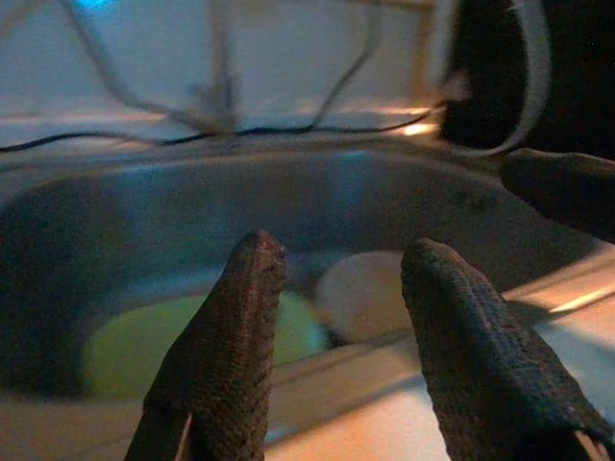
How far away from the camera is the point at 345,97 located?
0.598 meters

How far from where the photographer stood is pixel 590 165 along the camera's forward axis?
0.156 meters

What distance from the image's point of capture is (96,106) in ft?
1.529

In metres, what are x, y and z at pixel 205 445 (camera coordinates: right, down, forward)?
(-0.016, 0.031, 0.057)

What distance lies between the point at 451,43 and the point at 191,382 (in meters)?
0.660

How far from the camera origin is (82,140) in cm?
45.4

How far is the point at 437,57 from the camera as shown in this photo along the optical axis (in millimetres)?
623

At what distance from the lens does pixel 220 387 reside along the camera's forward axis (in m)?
0.061

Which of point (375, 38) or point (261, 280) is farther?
point (375, 38)

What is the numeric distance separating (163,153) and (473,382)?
1.402 feet

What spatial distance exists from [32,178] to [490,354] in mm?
420

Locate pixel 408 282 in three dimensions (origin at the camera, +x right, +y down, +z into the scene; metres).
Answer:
(0.024, 0.012, 0.095)

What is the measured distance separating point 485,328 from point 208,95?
1.693ft

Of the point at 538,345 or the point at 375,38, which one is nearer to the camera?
the point at 538,345

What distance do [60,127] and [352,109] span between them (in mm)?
396

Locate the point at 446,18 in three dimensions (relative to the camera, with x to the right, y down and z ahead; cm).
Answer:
(20.6, -32.8, 59.1)

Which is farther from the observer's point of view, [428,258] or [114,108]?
[114,108]

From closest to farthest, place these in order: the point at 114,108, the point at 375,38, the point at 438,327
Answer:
the point at 438,327 → the point at 114,108 → the point at 375,38

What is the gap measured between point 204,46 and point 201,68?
2.7 centimetres

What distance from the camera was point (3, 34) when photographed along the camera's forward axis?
1.335ft

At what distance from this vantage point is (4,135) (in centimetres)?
43.4

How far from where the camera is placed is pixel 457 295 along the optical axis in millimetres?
74

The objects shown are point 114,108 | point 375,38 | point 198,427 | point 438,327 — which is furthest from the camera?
point 375,38
